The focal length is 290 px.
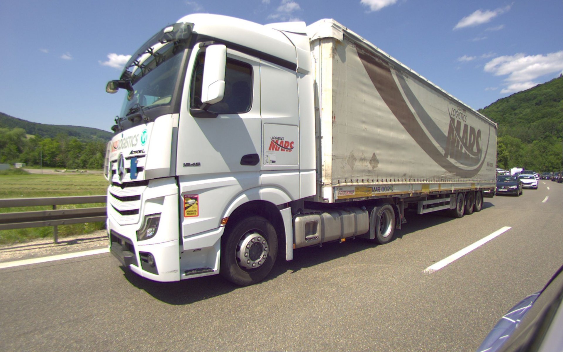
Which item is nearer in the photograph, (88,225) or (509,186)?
(88,225)

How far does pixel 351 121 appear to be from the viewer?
5.38m

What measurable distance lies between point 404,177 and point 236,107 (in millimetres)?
4700

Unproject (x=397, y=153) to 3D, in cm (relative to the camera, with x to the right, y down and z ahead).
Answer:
(277, -42, 670)

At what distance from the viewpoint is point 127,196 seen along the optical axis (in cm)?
438

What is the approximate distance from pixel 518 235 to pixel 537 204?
10559 millimetres

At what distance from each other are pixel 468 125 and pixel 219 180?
10.5 metres

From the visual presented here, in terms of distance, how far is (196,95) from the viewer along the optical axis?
346 cm

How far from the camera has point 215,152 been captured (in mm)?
3579

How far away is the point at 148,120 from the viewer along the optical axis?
3837mm

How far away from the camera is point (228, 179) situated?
3.69 m

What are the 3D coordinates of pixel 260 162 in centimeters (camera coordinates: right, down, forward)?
(-24, -13, 395)

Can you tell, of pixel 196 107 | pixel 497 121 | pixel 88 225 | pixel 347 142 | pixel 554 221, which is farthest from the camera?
pixel 497 121

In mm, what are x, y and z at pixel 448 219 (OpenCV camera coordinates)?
(5599, 1492, 9553)

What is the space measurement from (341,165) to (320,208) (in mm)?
816

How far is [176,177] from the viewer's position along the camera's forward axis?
364 centimetres

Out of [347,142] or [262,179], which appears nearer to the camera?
[262,179]

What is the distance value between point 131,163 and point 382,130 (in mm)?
4842

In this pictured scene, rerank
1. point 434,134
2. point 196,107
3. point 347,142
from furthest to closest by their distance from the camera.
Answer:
point 434,134 → point 347,142 → point 196,107

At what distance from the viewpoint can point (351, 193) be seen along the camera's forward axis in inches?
213

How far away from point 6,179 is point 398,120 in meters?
106

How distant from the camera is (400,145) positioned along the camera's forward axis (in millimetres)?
6840

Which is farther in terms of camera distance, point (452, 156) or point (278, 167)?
point (452, 156)
